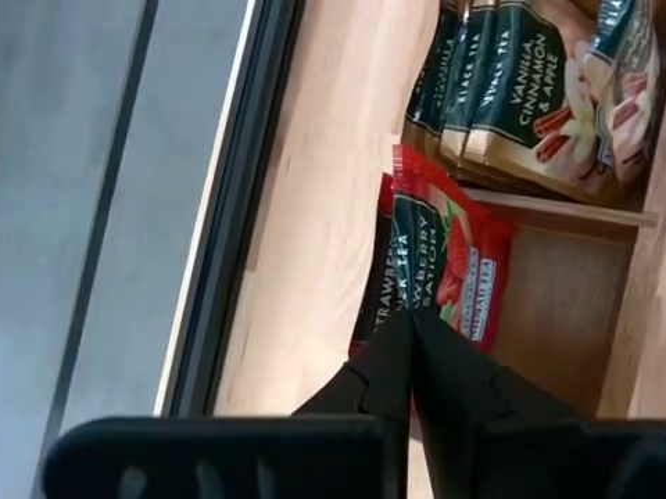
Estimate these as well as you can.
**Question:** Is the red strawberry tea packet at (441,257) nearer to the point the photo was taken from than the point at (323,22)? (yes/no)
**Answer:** Yes

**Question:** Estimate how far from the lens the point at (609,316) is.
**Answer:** About 16.1 cm

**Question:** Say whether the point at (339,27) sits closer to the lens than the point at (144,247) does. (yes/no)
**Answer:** Yes

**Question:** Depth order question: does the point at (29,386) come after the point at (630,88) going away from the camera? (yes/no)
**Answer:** Yes

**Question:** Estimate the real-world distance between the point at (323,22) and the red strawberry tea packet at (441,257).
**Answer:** About 19.0 cm

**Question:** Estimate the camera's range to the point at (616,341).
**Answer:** About 12.7 cm

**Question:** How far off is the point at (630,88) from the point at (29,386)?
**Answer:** About 224.0 cm

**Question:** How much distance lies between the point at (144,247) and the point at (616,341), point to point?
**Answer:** About 167.5 cm

